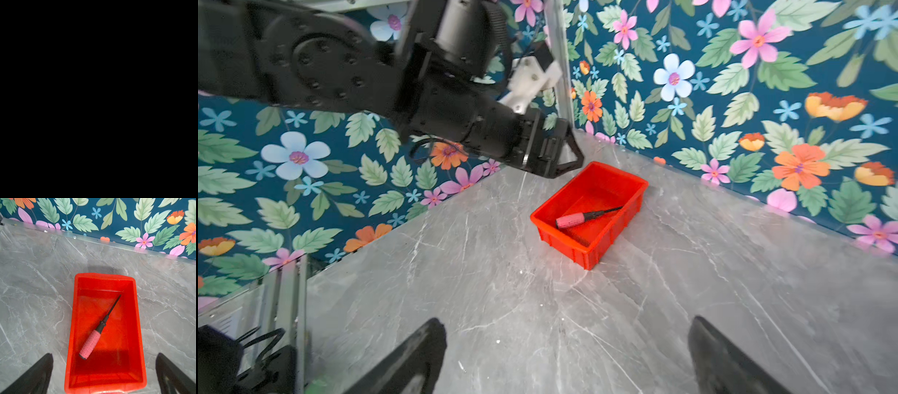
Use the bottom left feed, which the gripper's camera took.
Projected onto the approach axis, the distance from the fingertips to the screwdriver @ (100, 327) comes to 13 cm.
Measured along the approach axis, the fingertips are short of the bin @ (104, 276) by 17 cm.
Measured against the claw, the screwdriver @ (100, 327) lies left.
